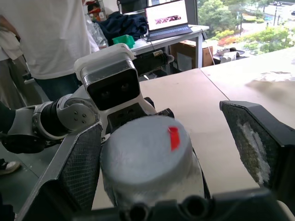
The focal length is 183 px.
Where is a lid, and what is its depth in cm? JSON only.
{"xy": [146, 152], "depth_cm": 8.5}
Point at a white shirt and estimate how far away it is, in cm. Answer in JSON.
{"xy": [51, 32], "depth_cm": 91.8}
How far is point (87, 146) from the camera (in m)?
0.078
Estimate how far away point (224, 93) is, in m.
0.497
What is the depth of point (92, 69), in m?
0.141
